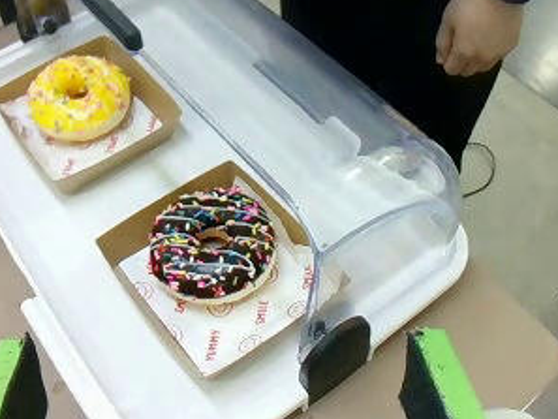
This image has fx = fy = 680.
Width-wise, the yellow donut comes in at 93 mm.
